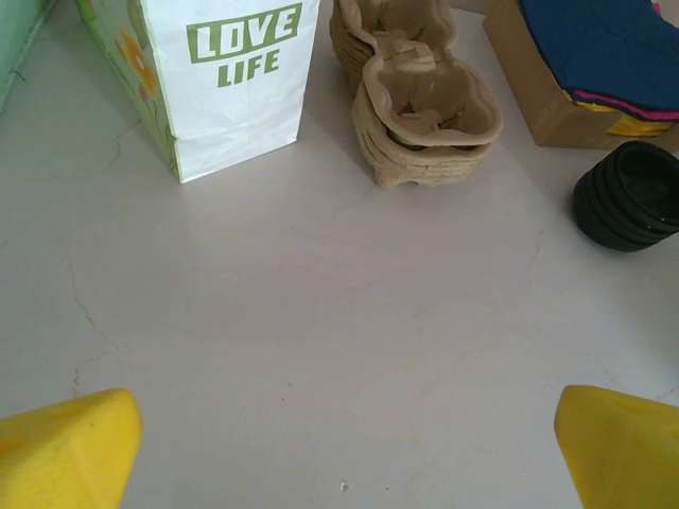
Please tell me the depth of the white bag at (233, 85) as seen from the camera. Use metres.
0.270 metres
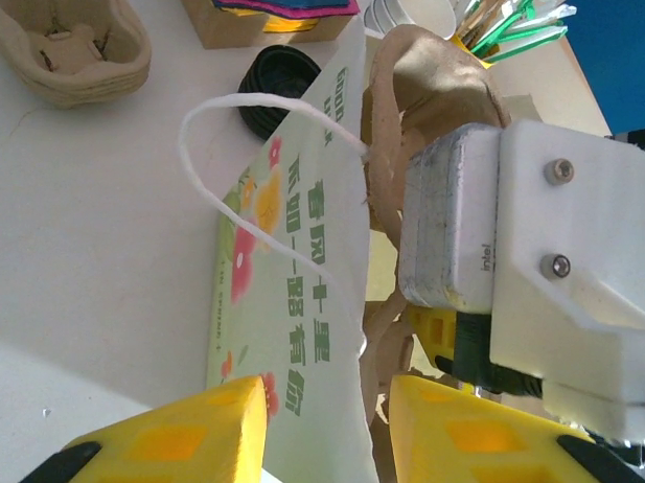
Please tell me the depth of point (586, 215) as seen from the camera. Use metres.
0.085 metres
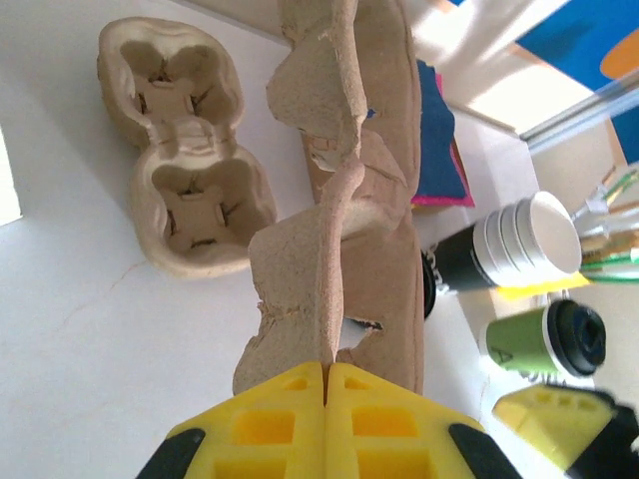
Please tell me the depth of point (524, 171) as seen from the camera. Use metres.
0.755 metres
